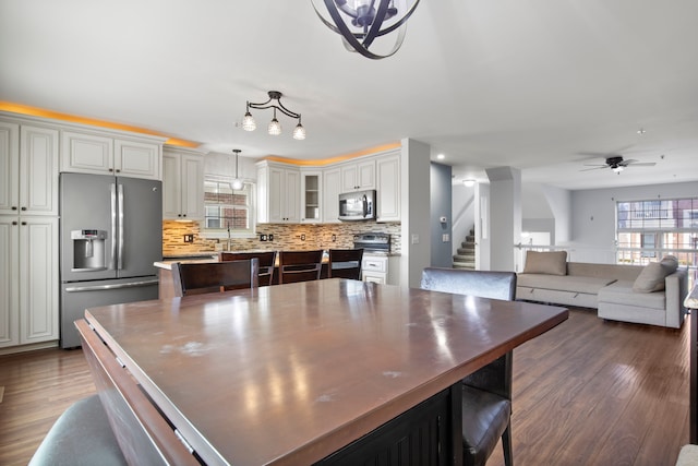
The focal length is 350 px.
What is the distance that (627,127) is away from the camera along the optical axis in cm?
404

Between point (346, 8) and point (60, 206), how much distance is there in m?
3.55

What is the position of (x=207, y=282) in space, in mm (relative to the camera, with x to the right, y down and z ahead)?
(-690, 240, 1698)

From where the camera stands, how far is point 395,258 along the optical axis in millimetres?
4570

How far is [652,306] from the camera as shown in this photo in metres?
3.96

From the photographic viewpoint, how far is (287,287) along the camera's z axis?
167cm

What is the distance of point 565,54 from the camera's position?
2393 mm

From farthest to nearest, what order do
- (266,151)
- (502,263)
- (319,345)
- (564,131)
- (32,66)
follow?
(502,263)
(266,151)
(564,131)
(32,66)
(319,345)

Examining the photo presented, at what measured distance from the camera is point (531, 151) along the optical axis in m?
5.21

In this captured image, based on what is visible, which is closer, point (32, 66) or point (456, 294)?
point (456, 294)

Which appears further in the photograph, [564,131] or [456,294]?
[564,131]

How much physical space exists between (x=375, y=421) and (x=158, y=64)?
284cm

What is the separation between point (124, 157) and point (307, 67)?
8.26 ft

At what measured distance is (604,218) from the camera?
34.0ft

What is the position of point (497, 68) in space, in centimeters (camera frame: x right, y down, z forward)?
(110, -122, 257)

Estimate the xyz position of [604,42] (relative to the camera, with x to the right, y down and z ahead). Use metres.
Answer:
(1.65, -1.23, 2.25)

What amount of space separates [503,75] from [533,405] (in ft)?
7.76

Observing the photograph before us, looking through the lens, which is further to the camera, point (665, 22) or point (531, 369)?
point (531, 369)

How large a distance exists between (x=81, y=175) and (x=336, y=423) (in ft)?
13.4

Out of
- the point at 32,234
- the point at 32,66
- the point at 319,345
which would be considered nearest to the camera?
the point at 319,345

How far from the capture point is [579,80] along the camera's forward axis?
279 cm

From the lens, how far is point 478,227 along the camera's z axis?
713cm

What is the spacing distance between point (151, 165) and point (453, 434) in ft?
13.9
